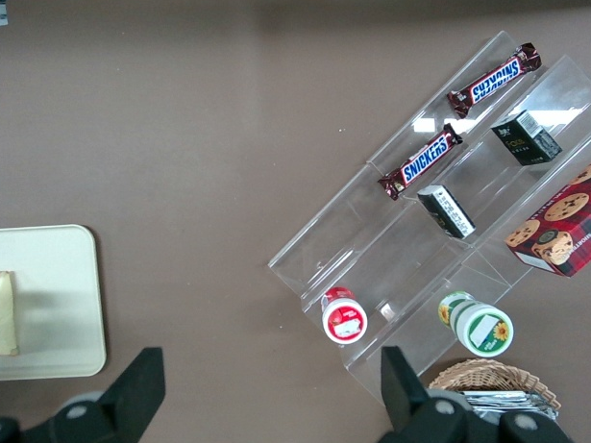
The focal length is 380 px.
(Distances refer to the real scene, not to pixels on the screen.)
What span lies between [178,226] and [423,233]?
39.9cm

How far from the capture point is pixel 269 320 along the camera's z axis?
63.5 cm

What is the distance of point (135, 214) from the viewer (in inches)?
24.50

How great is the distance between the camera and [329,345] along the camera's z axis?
2.104 feet

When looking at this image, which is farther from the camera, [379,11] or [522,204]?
[379,11]

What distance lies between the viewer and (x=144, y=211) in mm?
622

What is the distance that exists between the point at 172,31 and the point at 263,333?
50.5cm

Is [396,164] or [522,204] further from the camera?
[396,164]

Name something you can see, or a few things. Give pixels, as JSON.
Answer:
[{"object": "clear display steps", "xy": [436, 232]}]

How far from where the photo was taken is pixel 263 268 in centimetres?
63.0

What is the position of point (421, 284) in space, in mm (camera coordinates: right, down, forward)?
(204, 103, 618)

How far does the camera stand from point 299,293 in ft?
2.07

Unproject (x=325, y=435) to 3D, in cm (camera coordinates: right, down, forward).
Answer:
(5.1, 36.4, 65.3)

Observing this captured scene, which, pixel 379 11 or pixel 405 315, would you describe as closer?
pixel 405 315

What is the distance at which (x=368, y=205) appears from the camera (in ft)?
2.03

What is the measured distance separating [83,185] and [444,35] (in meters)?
0.62

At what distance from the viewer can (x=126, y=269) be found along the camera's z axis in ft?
2.06

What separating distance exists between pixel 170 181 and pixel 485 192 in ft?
1.66
